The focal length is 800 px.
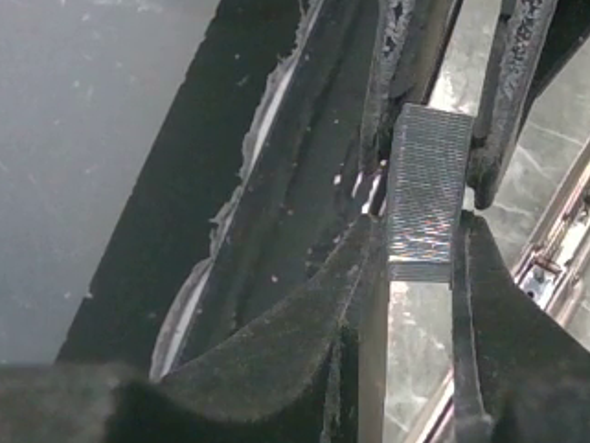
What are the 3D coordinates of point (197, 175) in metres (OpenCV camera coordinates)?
(-0.045, -0.023, 0.400)

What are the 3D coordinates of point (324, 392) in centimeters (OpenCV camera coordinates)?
(0.3, 1.5, 7.5)

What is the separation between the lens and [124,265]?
396mm

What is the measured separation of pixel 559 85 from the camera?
363mm

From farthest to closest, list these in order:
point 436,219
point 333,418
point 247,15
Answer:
point 247,15
point 436,219
point 333,418

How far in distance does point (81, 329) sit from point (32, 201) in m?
0.076

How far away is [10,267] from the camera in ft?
1.365

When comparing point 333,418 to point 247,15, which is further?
point 247,15

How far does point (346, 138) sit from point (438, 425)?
0.140 metres

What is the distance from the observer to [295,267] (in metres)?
0.373

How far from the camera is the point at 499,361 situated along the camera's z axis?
0.262 feet

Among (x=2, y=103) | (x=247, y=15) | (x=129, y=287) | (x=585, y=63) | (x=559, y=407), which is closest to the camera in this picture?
(x=559, y=407)

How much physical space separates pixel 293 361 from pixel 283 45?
1.125 ft

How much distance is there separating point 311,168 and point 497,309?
0.294m

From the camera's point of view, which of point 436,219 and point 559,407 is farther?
point 436,219

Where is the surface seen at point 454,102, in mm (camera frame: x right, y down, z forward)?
(77, -58, 378)

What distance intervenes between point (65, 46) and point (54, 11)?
27 mm

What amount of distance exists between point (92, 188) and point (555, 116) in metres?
0.228

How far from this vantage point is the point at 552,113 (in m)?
0.359

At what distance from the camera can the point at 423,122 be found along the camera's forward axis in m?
0.126

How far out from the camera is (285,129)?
0.396 meters

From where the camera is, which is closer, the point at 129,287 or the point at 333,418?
the point at 333,418

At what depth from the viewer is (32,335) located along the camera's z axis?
1.309ft
